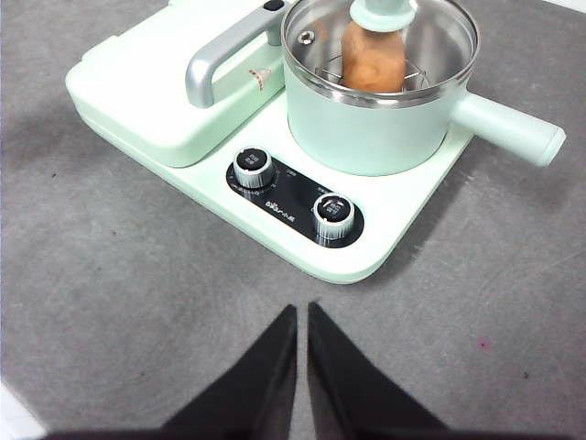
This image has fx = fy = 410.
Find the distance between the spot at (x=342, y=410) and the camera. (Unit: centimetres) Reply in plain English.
Close to 7.1 centimeters.
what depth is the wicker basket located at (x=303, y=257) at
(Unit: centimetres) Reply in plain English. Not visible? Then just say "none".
none
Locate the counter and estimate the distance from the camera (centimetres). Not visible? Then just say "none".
(x=111, y=238), 39.9 centimeters
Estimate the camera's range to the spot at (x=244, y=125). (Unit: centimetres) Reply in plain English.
The spot at (x=244, y=125) sits about 40.1 centimeters away.
